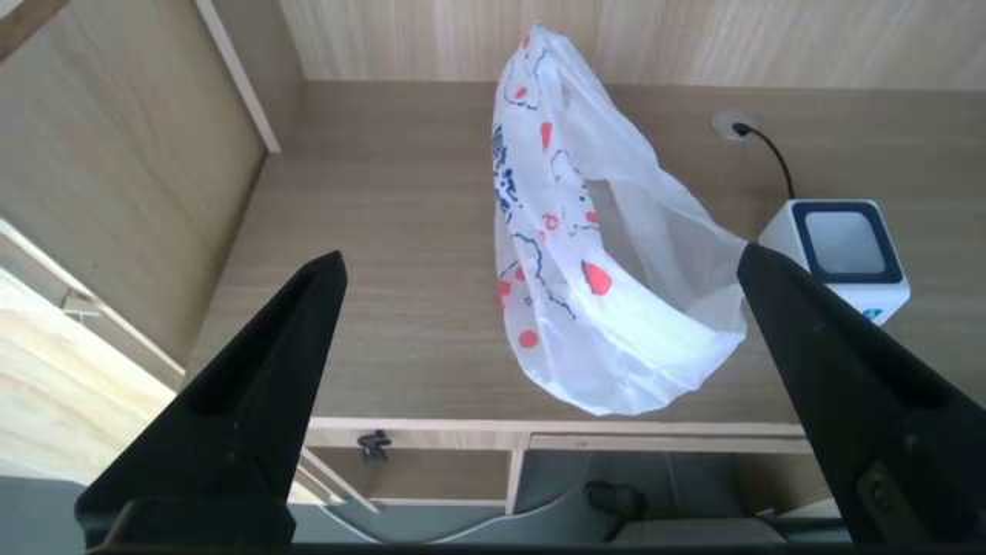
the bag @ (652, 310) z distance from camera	37.0 centimeters
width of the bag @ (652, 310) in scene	29.0 centimeters
